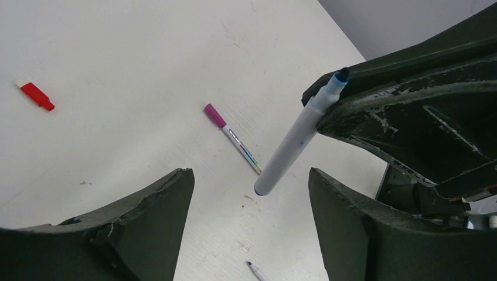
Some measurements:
1. To centre the red cap @ (x=36, y=96) by trimming the frame, which side should I trim, right or left?
right
2. Which side of the red cap @ (x=36, y=96) would you tap to send it away from the middle of the picture, right or left?
right
